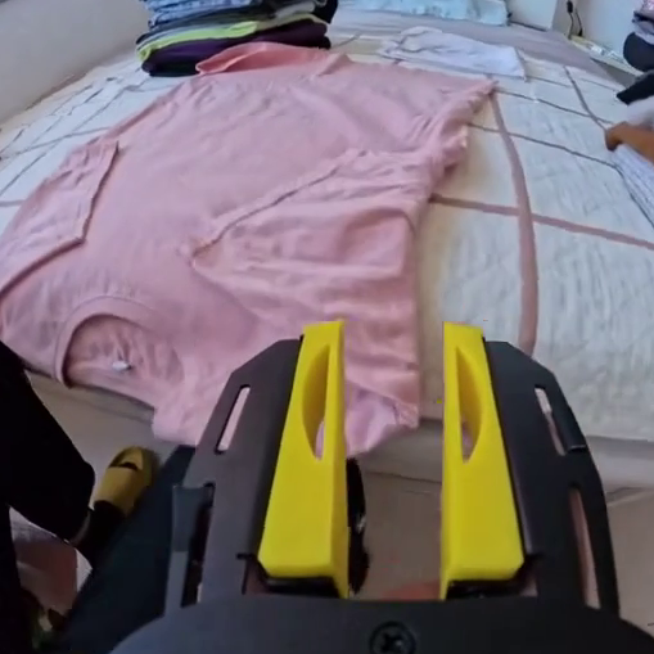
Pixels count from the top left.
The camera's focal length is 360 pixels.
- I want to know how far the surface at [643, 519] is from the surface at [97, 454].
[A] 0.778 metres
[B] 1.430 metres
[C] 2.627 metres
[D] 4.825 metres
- B
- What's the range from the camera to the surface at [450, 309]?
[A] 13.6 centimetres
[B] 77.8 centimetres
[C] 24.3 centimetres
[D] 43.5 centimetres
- C
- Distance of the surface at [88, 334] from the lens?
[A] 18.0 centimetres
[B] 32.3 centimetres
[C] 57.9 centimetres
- B
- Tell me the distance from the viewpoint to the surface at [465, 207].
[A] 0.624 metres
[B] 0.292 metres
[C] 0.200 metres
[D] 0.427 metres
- B
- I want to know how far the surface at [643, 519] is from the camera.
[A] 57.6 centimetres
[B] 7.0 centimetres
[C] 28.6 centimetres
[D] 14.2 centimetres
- A
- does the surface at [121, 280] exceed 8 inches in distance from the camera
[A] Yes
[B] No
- A
